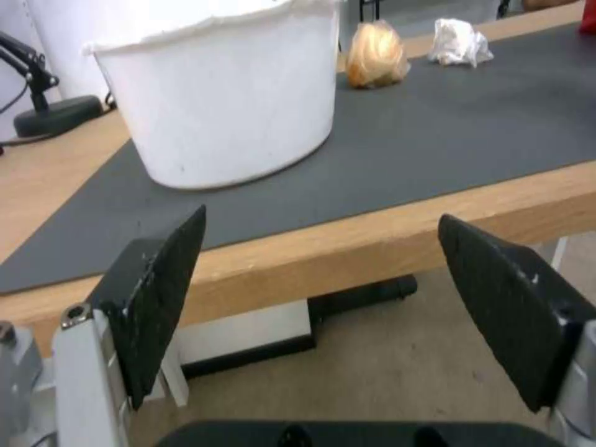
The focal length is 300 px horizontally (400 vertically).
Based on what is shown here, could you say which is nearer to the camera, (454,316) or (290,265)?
(290,265)

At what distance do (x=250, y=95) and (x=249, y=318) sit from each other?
911 mm

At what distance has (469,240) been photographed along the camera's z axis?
0.342 ft

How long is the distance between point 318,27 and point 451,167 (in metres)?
0.118

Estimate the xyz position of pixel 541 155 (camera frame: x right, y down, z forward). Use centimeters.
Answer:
(16.3, -3.6, 20.3)

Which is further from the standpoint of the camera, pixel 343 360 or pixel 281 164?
pixel 343 360

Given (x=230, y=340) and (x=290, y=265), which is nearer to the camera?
(x=290, y=265)

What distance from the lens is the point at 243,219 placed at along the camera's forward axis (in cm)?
20.0

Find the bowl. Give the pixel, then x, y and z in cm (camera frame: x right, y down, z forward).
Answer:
(229, 105), at (-4.7, -6.1, 20.4)

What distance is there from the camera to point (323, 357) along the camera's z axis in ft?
3.479

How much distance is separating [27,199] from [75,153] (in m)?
0.123

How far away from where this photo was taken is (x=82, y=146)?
426 mm

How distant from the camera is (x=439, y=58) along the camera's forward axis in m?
0.458

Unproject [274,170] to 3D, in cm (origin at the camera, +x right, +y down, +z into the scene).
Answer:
(-2.0, -3.3, 24.0)

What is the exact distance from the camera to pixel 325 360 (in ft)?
3.459

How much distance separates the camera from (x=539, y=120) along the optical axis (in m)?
0.244

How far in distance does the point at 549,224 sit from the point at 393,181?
0.091 metres

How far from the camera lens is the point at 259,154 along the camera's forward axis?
0.746ft
